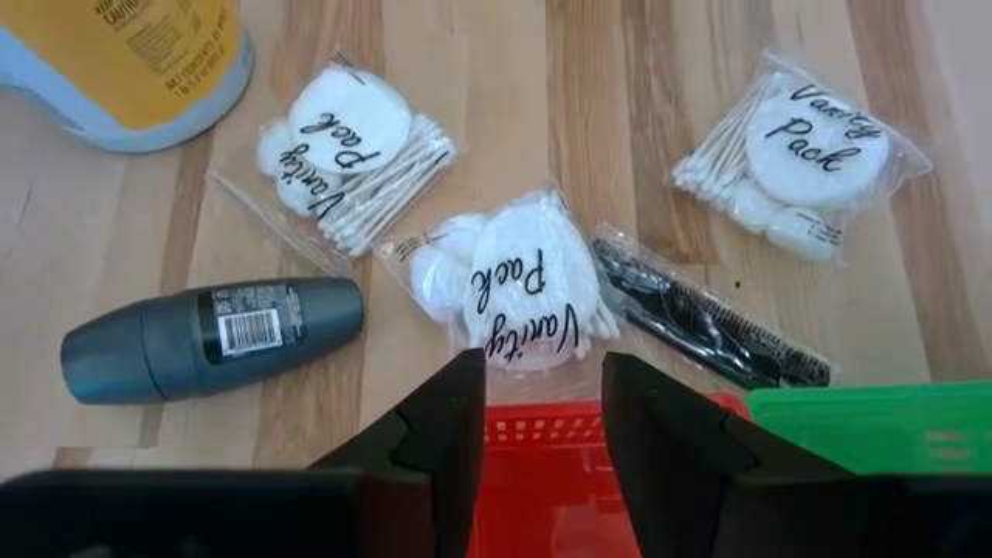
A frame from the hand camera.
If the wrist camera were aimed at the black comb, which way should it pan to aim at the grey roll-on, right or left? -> left
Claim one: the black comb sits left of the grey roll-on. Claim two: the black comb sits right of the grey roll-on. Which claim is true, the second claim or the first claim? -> the second claim
